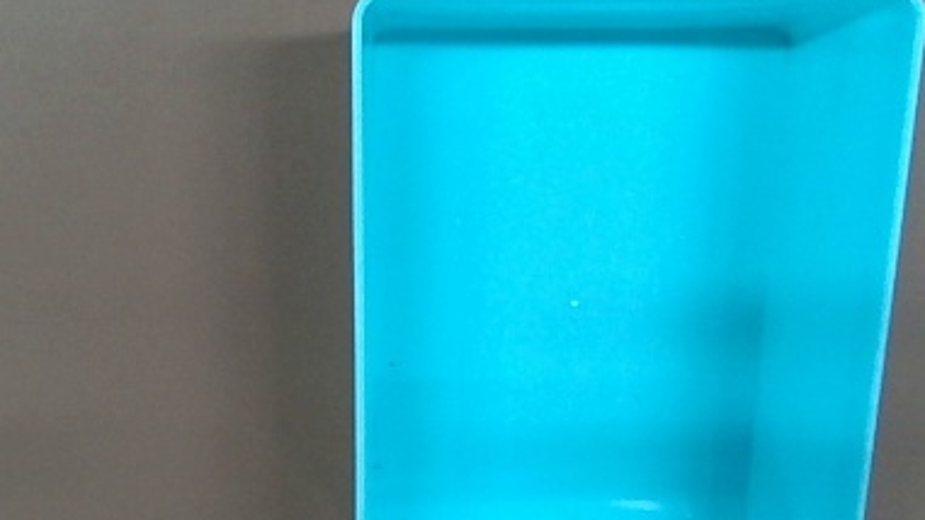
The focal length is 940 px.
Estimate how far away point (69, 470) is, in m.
0.53
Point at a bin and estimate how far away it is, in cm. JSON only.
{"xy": [630, 331], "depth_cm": 51.5}
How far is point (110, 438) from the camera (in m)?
0.53
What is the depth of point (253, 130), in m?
0.49
